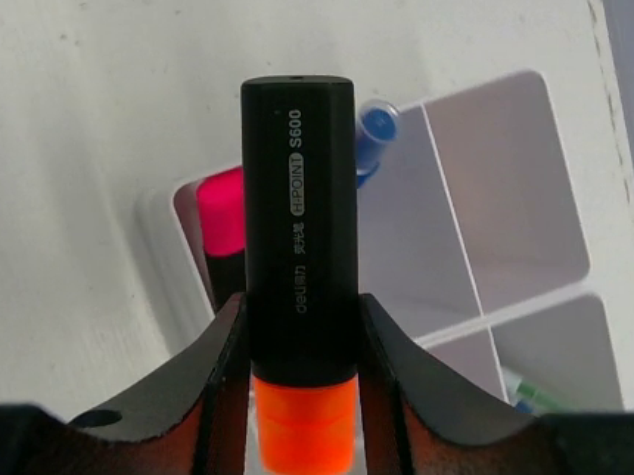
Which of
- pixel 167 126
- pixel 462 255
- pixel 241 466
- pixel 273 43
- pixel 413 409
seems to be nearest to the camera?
pixel 413 409

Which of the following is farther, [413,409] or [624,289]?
[624,289]

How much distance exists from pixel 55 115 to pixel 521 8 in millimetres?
325

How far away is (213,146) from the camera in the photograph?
0.997 feet

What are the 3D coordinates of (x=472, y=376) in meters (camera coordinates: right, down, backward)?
(0.070, 0.063, -0.264)

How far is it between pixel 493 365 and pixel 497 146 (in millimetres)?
96

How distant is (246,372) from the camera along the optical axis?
4.68 inches

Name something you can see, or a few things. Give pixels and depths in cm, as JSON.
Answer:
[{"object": "blue-capped glue pen", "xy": [376, 132], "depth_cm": 19.9}, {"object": "pink-ended highlighter", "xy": [218, 220], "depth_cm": 23.4}, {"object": "white organiser tray", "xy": [499, 176], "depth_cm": 26.7}]

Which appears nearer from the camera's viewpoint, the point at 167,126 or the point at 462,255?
the point at 462,255

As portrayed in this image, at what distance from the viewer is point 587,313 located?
25.5 cm

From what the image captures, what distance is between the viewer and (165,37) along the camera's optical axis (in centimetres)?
29.0

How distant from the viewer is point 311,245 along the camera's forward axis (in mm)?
124

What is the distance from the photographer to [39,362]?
26.6cm

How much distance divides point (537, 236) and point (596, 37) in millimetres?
279

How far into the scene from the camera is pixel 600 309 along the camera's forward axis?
250 millimetres

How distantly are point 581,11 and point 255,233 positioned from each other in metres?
0.43

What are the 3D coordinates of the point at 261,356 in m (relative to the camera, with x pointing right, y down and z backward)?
(-0.012, 0.027, -0.131)

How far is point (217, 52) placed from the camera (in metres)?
0.30
